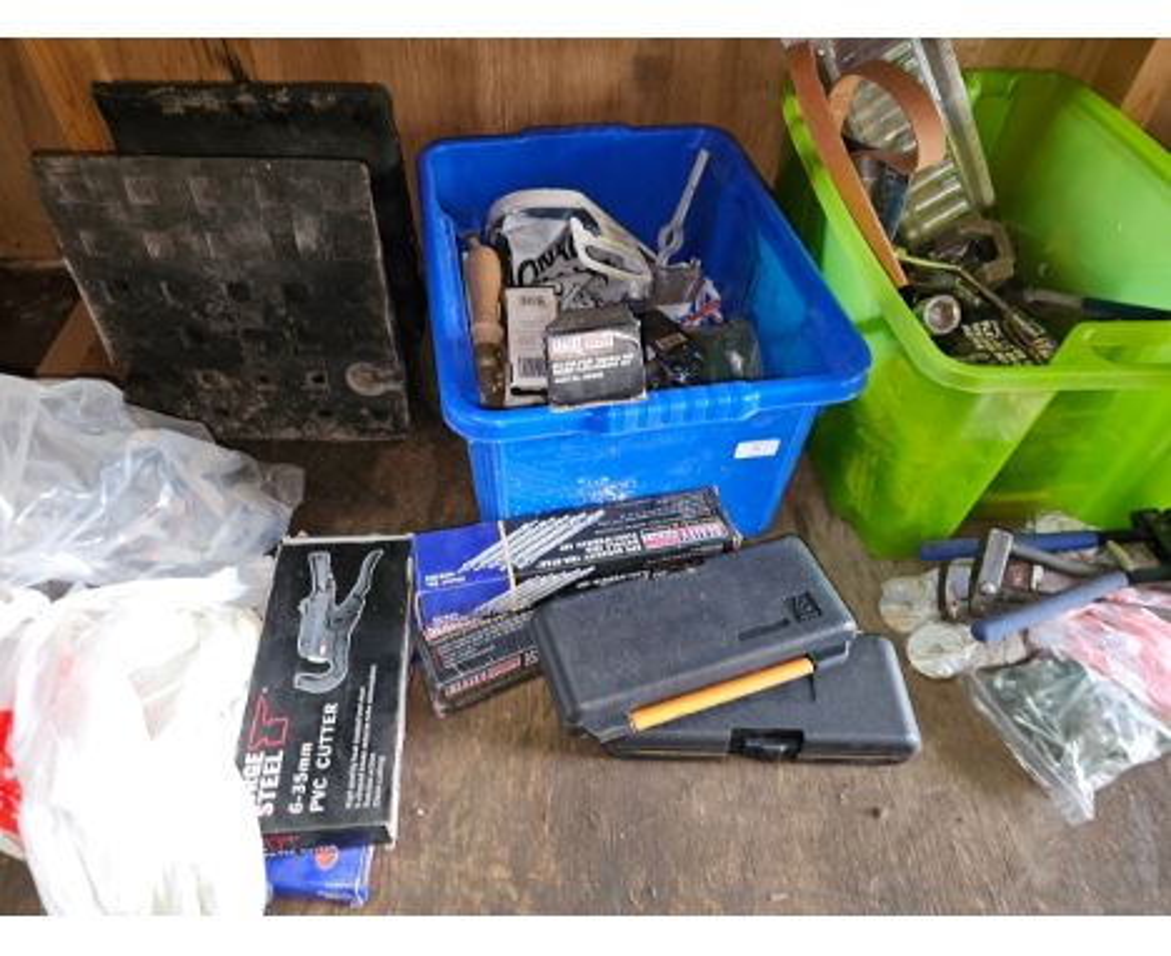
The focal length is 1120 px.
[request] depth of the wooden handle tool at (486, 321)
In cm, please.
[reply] ~99.0 centimeters
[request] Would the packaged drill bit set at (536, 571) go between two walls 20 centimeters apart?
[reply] Yes
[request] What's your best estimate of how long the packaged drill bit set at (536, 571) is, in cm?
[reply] ~26.1 centimeters
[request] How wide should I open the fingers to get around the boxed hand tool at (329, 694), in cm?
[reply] ~11.6 centimeters
